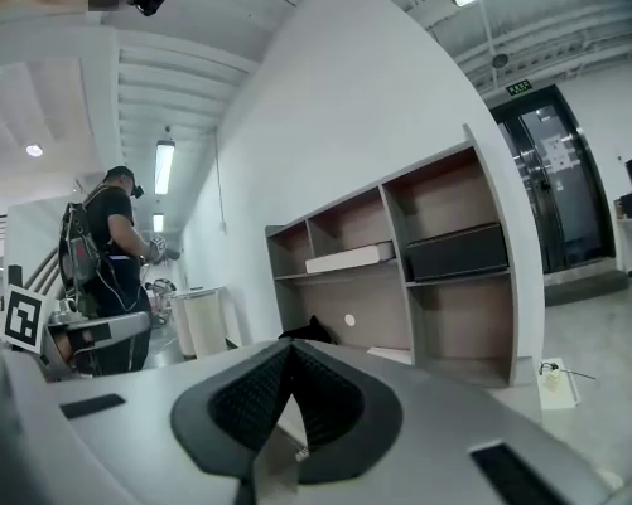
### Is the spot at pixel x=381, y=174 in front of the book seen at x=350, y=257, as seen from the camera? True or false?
false

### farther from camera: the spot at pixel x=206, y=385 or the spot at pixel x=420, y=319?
the spot at pixel x=420, y=319

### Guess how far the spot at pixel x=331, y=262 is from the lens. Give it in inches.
22.7 inches

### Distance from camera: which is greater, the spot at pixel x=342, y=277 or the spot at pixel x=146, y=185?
the spot at pixel x=146, y=185

